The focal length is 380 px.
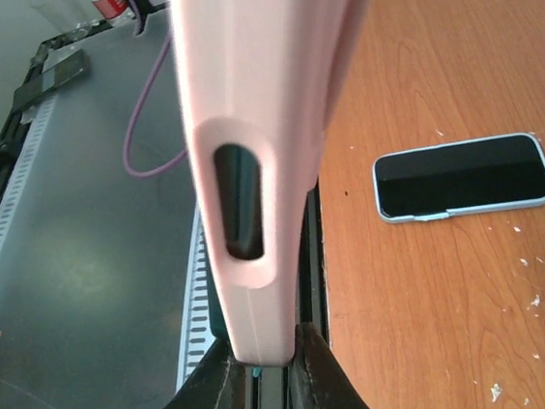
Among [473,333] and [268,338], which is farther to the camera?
[473,333]

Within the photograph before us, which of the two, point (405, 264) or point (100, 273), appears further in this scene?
point (100, 273)

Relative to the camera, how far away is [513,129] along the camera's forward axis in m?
0.38

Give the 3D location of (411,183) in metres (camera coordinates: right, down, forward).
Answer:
(0.138, -0.021, 0.378)

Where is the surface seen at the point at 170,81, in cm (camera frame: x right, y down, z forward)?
(-16.5, -19.8, 60.9)

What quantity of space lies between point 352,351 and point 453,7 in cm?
43.7

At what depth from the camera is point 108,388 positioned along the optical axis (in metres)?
0.40

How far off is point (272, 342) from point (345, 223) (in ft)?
1.09

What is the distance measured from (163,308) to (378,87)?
36.2 centimetres

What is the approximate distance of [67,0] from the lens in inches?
29.28

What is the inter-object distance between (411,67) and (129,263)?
420mm

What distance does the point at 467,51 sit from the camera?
17.44 inches

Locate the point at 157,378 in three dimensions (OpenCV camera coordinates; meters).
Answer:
(-0.118, 0.179, 0.382)

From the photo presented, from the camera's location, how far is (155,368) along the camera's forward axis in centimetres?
38.8

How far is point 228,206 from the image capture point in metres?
0.05

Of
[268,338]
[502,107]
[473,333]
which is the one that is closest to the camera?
[268,338]

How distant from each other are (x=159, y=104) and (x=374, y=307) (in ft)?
1.45

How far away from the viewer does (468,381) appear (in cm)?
29.6

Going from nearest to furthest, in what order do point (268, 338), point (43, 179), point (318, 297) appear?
point (268, 338) → point (318, 297) → point (43, 179)

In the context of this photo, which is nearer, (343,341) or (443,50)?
(343,341)

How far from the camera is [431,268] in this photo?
345 millimetres

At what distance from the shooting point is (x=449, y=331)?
316 mm
